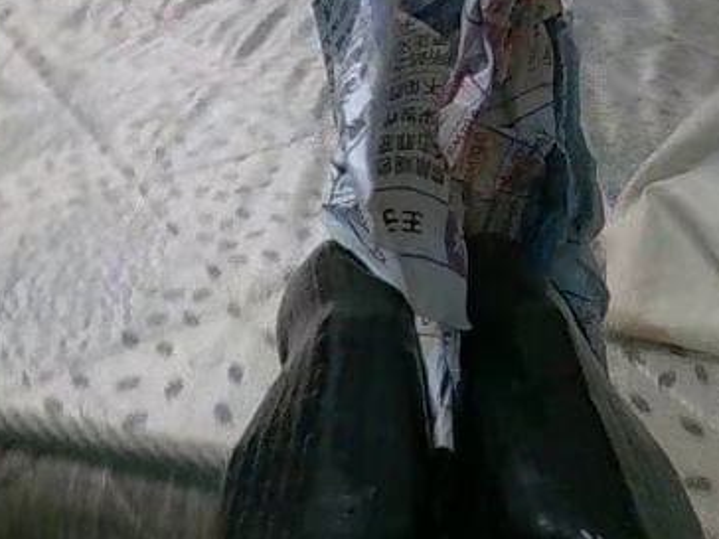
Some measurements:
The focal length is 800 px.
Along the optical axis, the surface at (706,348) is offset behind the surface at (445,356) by 219mm.
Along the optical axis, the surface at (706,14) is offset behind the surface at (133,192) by 230mm.
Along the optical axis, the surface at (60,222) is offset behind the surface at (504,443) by 291mm.
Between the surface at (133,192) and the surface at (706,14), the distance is 464mm.
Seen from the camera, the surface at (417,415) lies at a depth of 63mm.
